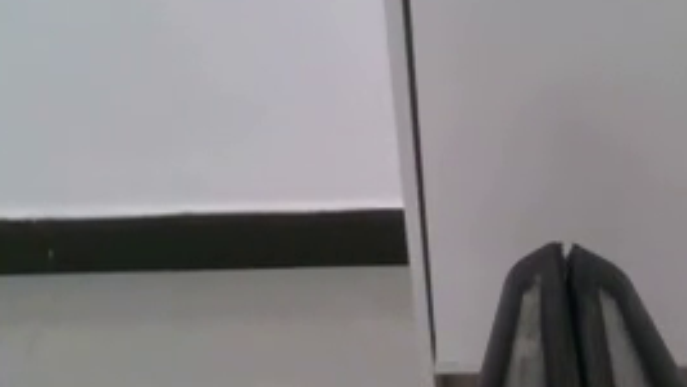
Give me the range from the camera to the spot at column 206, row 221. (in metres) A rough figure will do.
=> Around 0.73 m
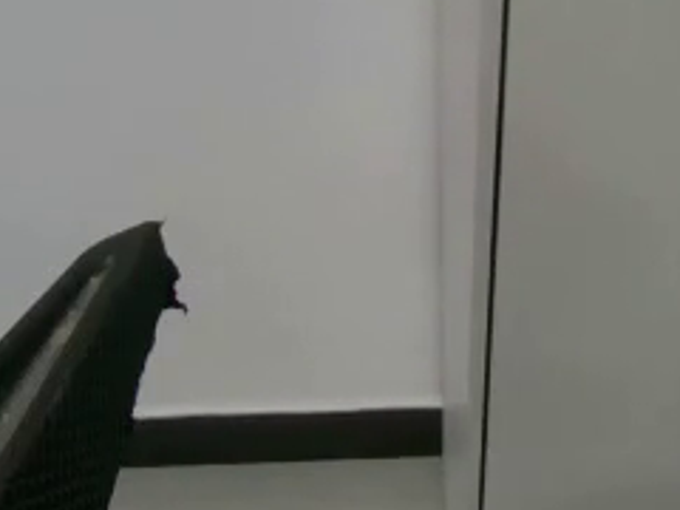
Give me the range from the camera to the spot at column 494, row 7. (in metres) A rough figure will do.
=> Around 0.32 m
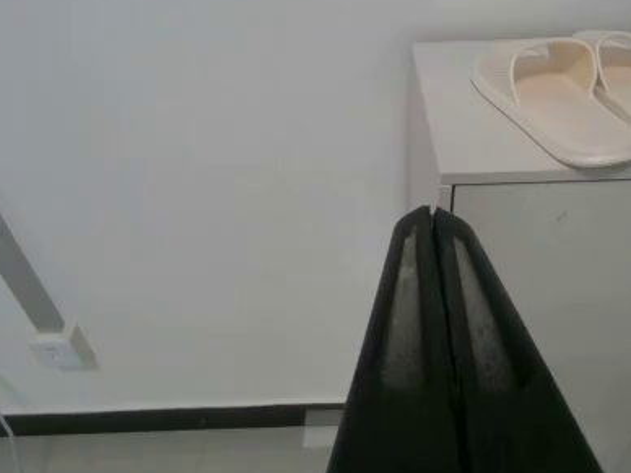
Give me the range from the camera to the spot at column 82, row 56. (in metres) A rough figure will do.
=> Around 0.53 m
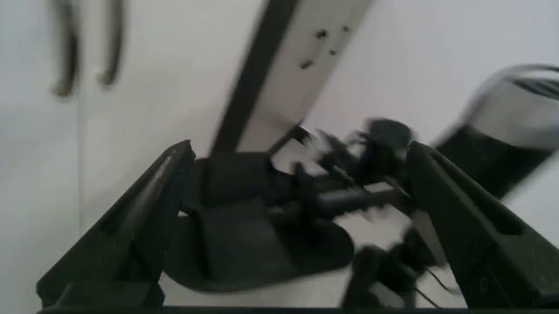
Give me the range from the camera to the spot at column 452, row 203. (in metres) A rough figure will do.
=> Around 0.09 m
